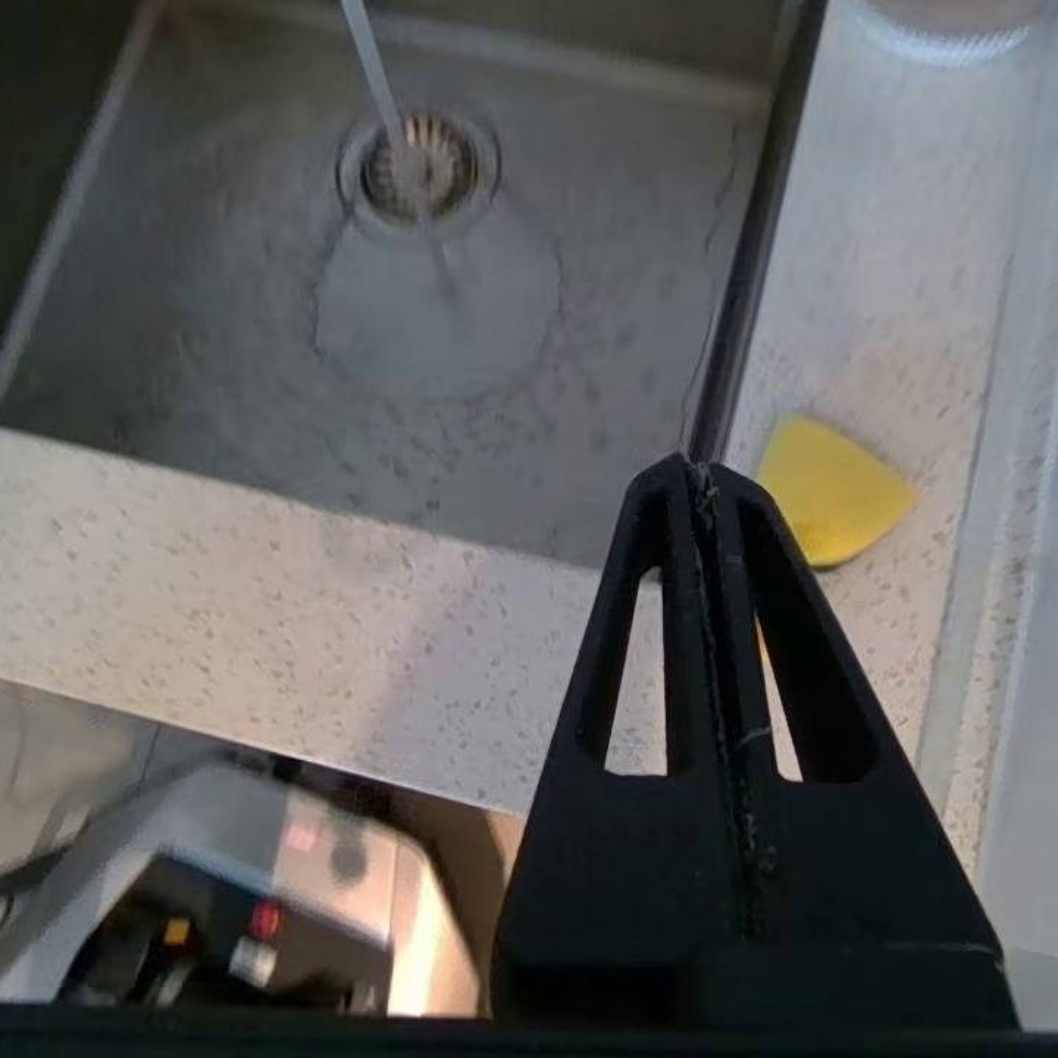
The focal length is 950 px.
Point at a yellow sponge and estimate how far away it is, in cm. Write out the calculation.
Pixel: (844, 494)
Edge pixels: (778, 423), (873, 541)
Span in the image = √((873 − 778)² + (541 − 423)²) = 151 px
Actual span ≈ 6.4 cm
Distance = focal length × actual span / span in the image = 950 × 6.4 / 151 = 40.3 cm
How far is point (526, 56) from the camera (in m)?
0.71
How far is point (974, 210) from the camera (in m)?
0.45
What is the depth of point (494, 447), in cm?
62.5
